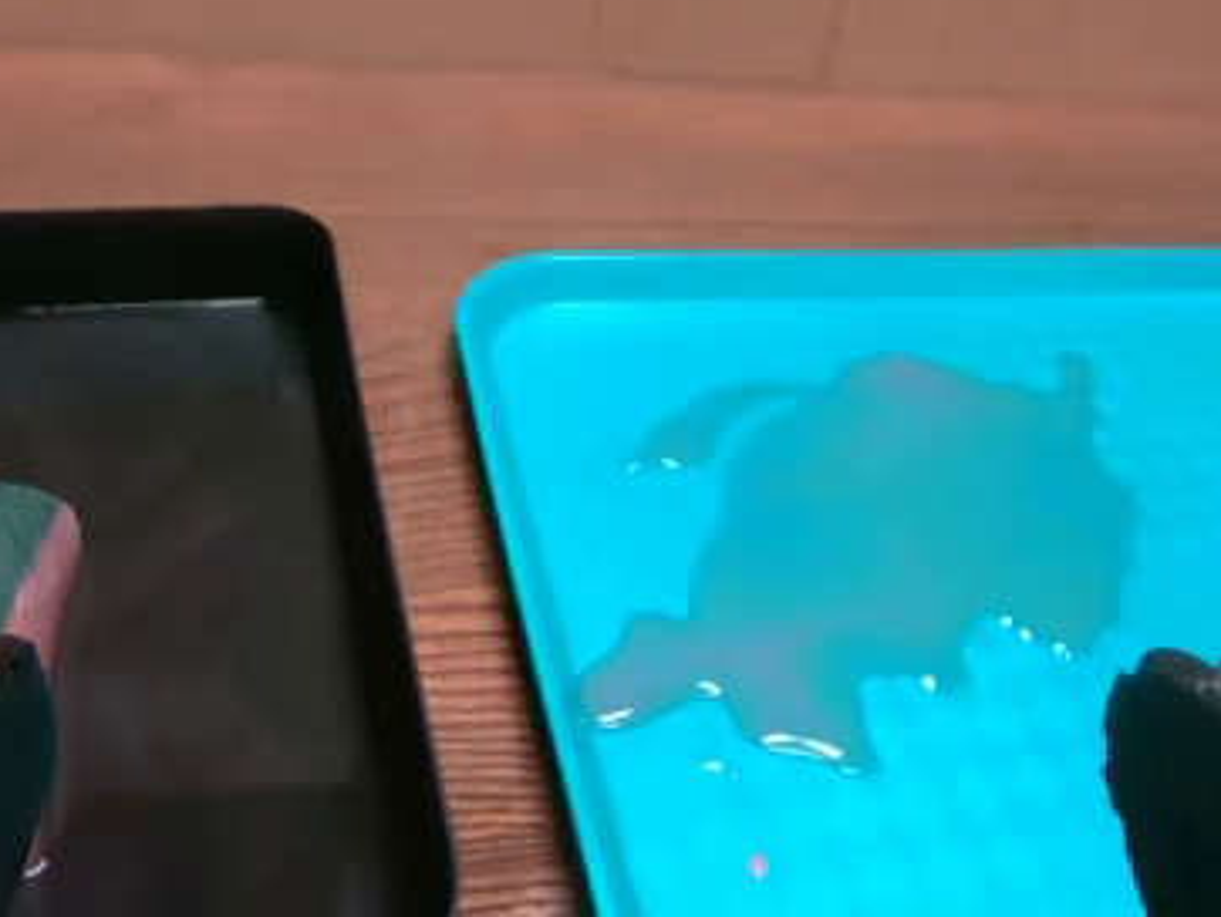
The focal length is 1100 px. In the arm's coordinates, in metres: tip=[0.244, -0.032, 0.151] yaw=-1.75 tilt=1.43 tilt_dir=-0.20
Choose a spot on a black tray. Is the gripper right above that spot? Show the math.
Black tray: at (82, 355)
Where the gripper would land: below the picture
Offset right in the picture ≈ -0.145 m
Offset up in the picture ≈ 0.235 m
Picture right, in the arm's axes = (cos(yaw), sin(yaw)) = (cos(-1.75), sin(-1.75)) = (-0.178, -0.984)
Picture up, in the arm's axes = (-sin(yaw), cos(yaw)) = (0.984, -0.178)
Move = offset right · picture right + offset up · picture up = -0.145 · (-0.178, -0.984) + 0.235 · (0.984, -0.178) = (0.257, 0.101) m
Target = tip + move = (0.244, -0.032) + (0.257, 0.101) = (0.501, 0.069) m
Length of the move = √(0.257² + 0.101²) = 0.276 m
Lined up (within 0.02 m)? 0.276 ≥ 0.02, so no
